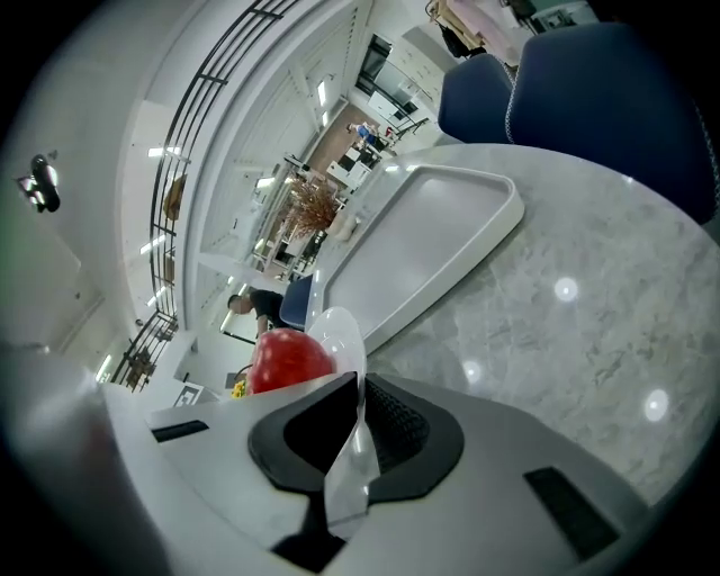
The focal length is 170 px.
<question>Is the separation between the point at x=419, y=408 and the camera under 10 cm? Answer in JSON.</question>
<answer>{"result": true}</answer>
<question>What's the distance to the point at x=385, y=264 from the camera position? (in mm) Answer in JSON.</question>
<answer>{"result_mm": 249}</answer>
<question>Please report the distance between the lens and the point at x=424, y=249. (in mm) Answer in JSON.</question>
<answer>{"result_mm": 194}</answer>
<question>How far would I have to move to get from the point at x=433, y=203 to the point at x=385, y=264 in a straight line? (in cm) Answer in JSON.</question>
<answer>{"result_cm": 11.2}</answer>
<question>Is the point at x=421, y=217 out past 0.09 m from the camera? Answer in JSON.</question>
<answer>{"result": true}</answer>
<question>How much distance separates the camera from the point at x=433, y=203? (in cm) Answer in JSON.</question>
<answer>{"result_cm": 21.0}</answer>
